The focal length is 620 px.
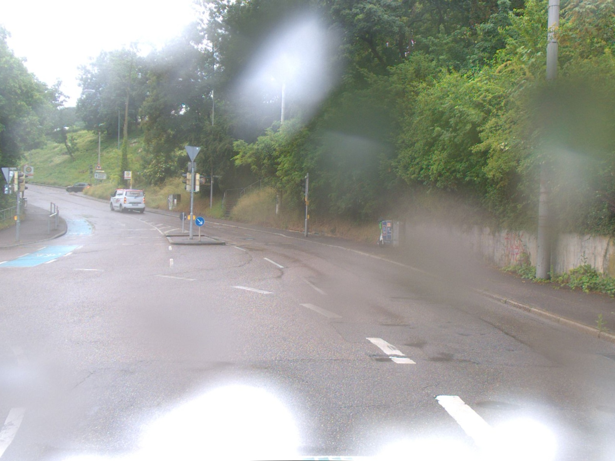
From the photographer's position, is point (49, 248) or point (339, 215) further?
point (339, 215)

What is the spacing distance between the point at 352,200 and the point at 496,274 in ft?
53.1

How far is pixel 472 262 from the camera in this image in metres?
19.8

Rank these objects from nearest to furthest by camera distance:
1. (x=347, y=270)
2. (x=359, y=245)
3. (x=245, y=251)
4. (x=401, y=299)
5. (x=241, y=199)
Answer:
(x=401, y=299) < (x=347, y=270) < (x=245, y=251) < (x=359, y=245) < (x=241, y=199)

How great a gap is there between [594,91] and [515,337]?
588cm

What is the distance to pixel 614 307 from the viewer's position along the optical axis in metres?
10.9

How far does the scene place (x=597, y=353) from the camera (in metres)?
8.05

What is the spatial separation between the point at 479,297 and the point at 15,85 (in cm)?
3181

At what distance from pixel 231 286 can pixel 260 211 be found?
1196 inches

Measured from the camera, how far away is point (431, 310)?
11.0 metres

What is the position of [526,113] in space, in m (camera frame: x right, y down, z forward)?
(5.70, -2.91, 16.21)

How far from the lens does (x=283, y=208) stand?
42353 millimetres

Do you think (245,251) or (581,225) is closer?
(581,225)

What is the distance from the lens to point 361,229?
104 feet

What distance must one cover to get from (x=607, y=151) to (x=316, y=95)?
24408 mm

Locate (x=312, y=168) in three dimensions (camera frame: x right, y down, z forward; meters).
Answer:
(0.28, -3.32, 34.73)

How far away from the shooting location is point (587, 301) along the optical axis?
1163cm

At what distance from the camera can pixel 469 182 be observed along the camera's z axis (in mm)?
20240

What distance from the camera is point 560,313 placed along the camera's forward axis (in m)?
10.4

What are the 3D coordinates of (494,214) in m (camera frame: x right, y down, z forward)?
(5.73, -0.47, 19.10)

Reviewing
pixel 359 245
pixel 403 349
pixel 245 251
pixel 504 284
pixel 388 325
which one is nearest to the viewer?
pixel 403 349

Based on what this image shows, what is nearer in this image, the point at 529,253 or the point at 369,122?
the point at 529,253

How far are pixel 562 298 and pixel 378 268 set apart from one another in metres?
7.20
